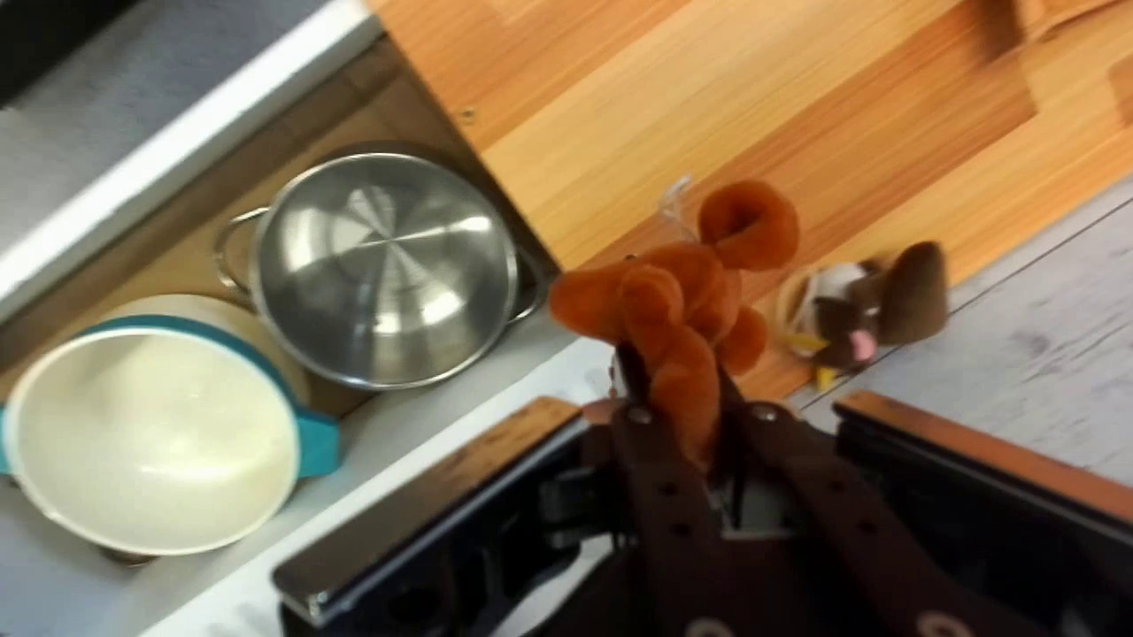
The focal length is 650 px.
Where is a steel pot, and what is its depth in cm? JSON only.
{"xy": [386, 265], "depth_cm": 32.7}
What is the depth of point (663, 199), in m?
0.266
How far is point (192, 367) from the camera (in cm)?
35.0
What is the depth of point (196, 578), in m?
0.326
